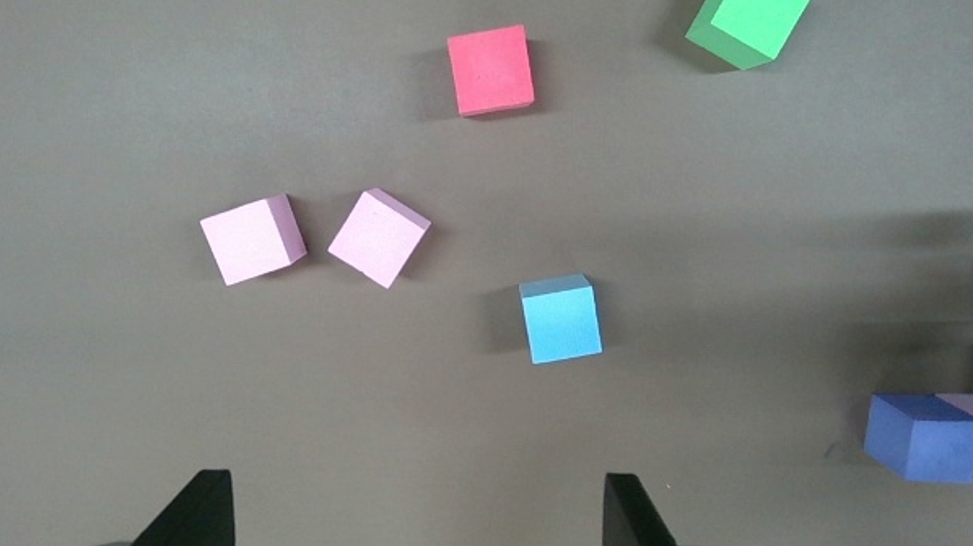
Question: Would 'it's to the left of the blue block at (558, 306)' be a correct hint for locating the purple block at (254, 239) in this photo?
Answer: yes

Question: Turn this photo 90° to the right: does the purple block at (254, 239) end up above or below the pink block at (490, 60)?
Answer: above

